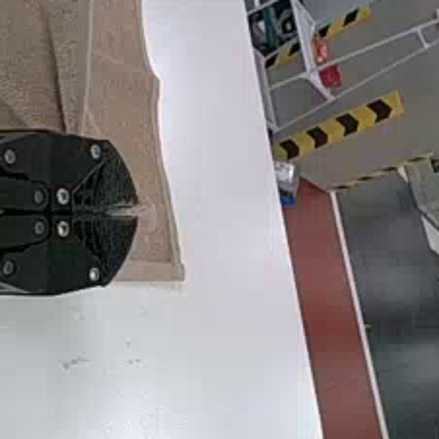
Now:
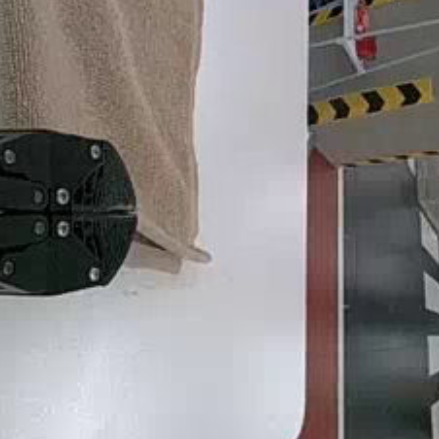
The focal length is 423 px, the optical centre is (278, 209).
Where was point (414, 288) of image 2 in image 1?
[433, 293]
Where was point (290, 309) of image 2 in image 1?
[291, 346]
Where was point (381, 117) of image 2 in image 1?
[359, 137]
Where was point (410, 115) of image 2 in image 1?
[386, 129]
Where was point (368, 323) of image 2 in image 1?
[393, 338]
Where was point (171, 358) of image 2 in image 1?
[183, 413]
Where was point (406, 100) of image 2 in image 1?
[379, 116]
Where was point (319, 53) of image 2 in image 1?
[285, 90]
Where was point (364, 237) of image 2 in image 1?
[370, 254]
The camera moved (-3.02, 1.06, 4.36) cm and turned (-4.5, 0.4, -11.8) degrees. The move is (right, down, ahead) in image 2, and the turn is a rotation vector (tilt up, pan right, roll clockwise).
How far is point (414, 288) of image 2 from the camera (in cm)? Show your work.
In image 1: (433, 293)
Lens distortion: small
Corrected for the turn = (433, 293) rotated by (4.5, -0.4, 11.8) degrees = (411, 288)
Shift in x = 411 - 414 = -3 px, too small to triangulate
Depth by eye: about 557.2 cm
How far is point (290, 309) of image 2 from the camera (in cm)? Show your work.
In image 1: (291, 346)
Lens distortion: small
Corrected for the turn = (291, 346) rotated by (4.5, -0.4, 11.8) degrees = (264, 310)
Shift in x = 264 - 290 = -26 px
Pixels from centre = 264 - 278 = -14 px
Depth = (focal length * move right - pixels from centre * move ahead) / shift = (423 * (-3.02) - (-14) * 4.36) / (-26) = (-1277.46 - (-61.04)) / (-26) = -1216.42 / (-26) = 46.8 cm
